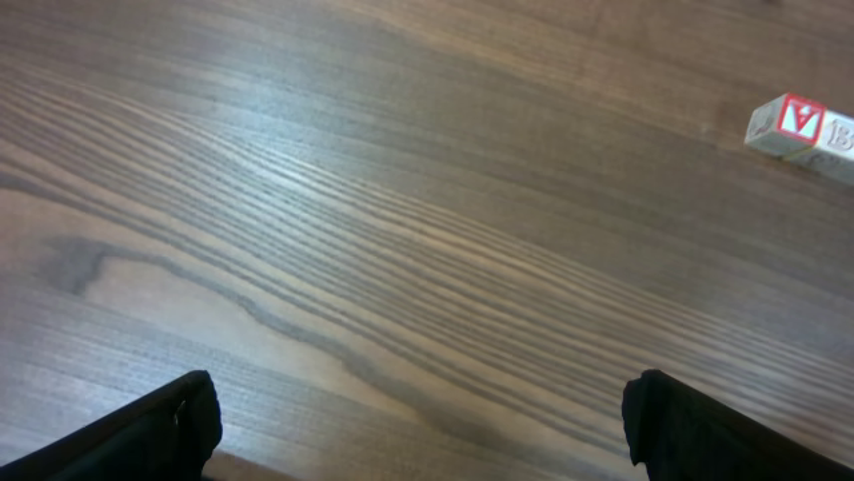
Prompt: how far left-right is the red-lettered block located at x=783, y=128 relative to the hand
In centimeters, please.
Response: right: 24.7

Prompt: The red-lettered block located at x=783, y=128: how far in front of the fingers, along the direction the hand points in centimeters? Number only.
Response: 23.2

